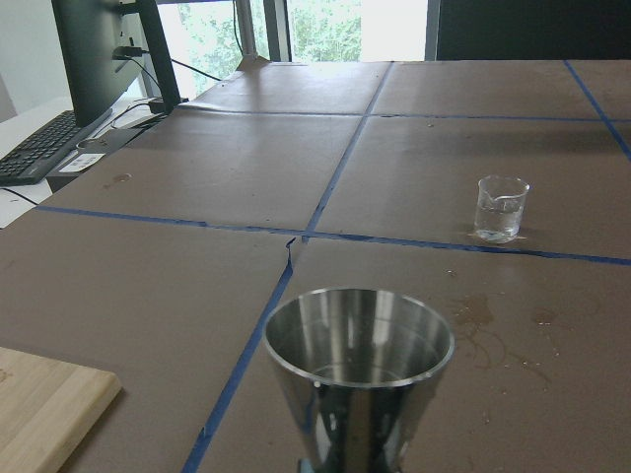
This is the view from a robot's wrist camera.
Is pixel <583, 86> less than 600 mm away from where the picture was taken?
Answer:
No.
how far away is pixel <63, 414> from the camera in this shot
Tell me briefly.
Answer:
About 330 mm.
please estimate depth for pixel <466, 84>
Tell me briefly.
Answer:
It's about 970 mm away.
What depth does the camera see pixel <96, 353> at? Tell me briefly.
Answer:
That's 403 mm.
